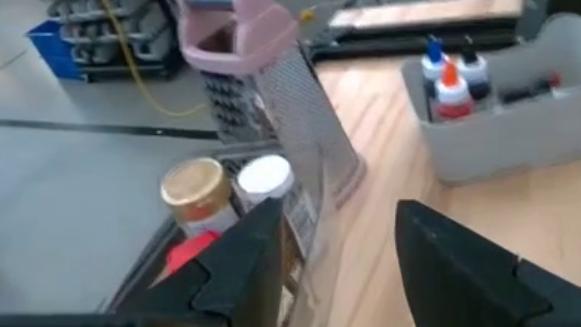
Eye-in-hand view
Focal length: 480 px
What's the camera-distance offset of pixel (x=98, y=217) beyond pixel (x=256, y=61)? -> 177.0 cm
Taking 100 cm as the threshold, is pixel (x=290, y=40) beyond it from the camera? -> No
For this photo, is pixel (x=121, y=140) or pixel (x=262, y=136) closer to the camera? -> Pixel (x=262, y=136)
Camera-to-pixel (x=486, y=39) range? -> 64.6 cm
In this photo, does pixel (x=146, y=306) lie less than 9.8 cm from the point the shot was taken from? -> Yes
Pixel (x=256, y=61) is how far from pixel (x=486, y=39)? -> 38.8 cm
